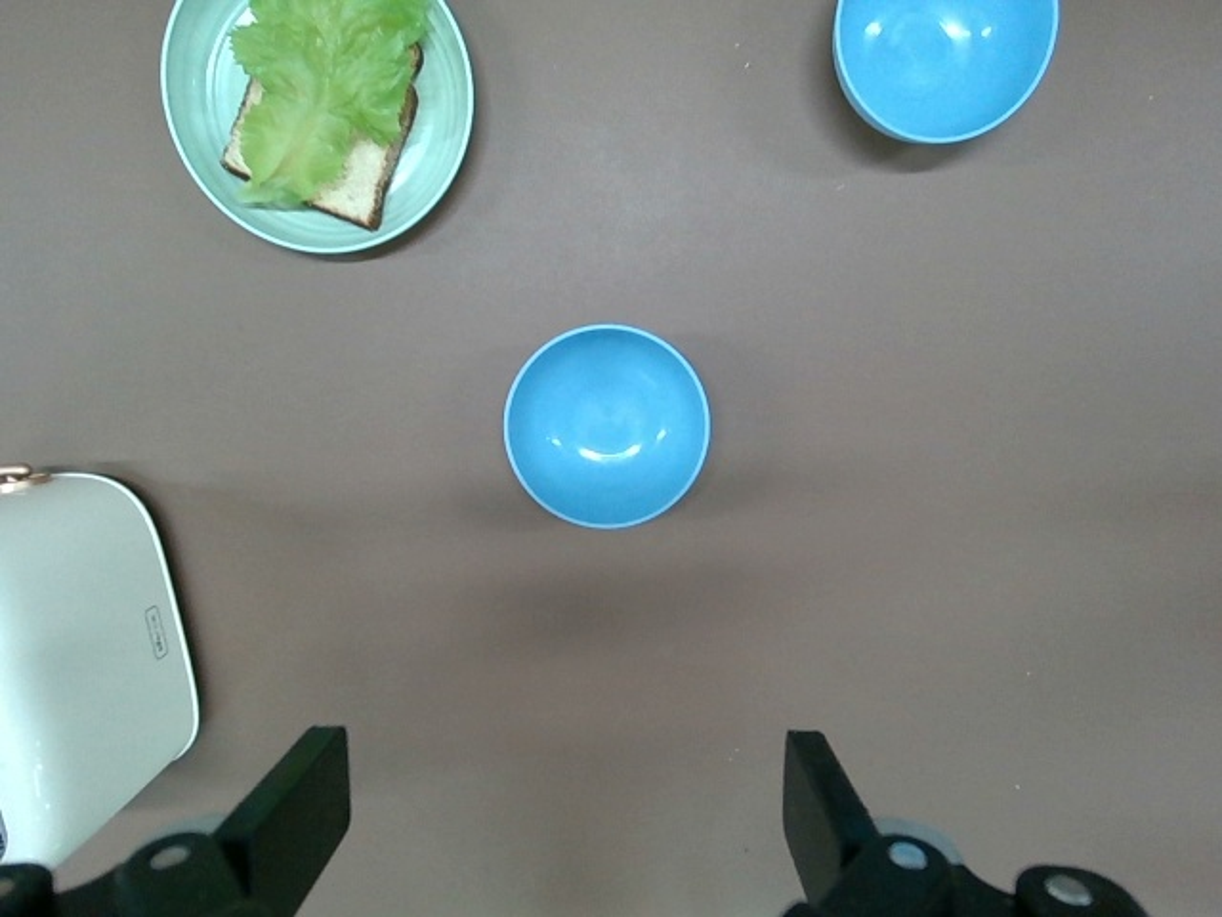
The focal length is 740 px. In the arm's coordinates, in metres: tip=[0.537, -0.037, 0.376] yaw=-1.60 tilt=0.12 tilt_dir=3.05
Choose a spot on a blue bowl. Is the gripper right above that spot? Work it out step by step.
Blue bowl: at (608, 425)
Where the gripper would land: (606, 445)
Error right in the image ≈ 0.003 m
Error up in the image ≈ 0.014 m
Image right, in the arm's axes = (cos(yaw), sin(yaw)) = (cos(-1.60), sin(-1.60)) = (-0.029, -1.000)
Image up, in the arm's axes = (-sin(yaw), cos(yaw)) = (1.000, -0.029)
Move = error right · image right + error up · image up = 0.003 · (-0.029, -1.000) + 0.014 · (1.000, -0.029) = (0.014, -0.003) m
New position = tip + move = (0.537, -0.037) + (0.014, -0.003) = (0.551, -0.040) m
Length of the move = √(0.014² + (-0.003)²) = 0.014 m
Lined up (within 0.02 m)? 0.014 < 0.02, so yes
